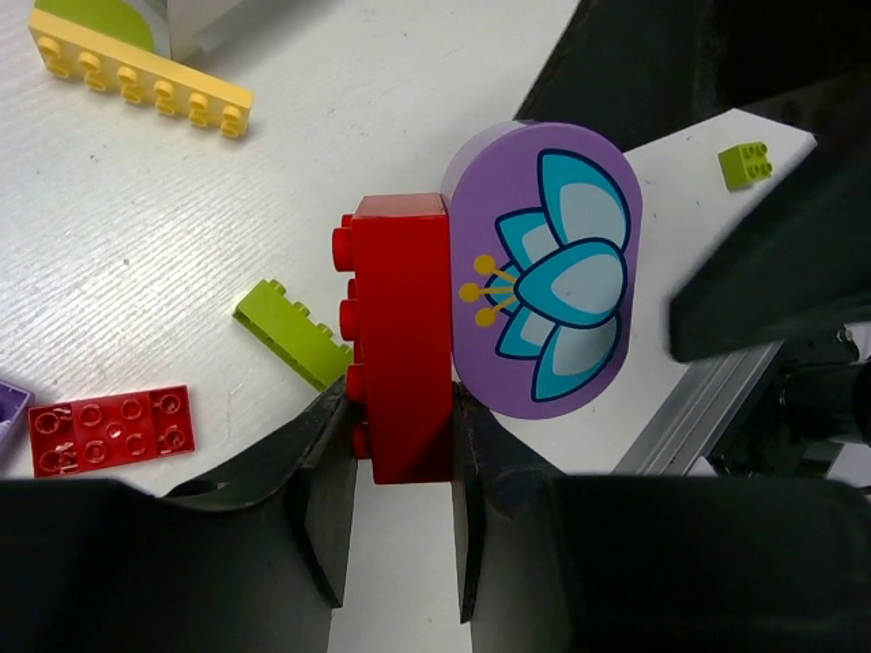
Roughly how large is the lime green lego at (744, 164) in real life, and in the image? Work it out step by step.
Real span ≈ 3.8 cm
Opposite edges: (723, 171), (766, 158)
Apparent span = √((766 - 723)² + (171 - 158)²) = 45 px
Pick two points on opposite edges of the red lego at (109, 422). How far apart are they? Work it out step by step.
Real span ≈ 3.1 cm
Opposite edges: (106, 398), (115, 465)
Apparent span = √((115 - 106)² + (465 - 398)²) = 68 px
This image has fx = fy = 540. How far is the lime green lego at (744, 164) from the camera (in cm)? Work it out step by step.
Depth = focal length × real span / apparent span = 540 × 3.8 / 45 = 45.6 cm
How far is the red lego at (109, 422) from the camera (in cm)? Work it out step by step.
Depth = focal length × real span / apparent span = 540 × 3.1 / 68 = 24.6 cm
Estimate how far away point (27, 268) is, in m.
0.247
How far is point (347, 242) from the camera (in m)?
0.111
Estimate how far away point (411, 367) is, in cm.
11.9
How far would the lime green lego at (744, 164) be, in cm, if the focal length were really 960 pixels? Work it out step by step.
Depth = focal length × real span / apparent span = 960 × 3.8 / 45 = 81.1 cm
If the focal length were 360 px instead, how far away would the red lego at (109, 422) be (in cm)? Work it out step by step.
Depth = focal length × real span / apparent span = 360 × 3.1 / 68 = 16.4 cm
